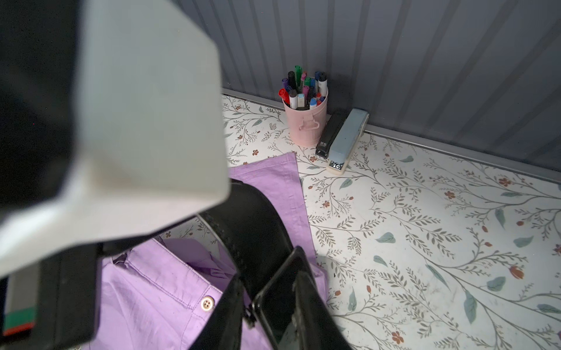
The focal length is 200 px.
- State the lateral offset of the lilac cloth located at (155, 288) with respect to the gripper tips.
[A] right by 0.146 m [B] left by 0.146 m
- [B]
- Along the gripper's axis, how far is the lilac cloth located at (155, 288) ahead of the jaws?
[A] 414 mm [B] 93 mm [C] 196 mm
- [B]
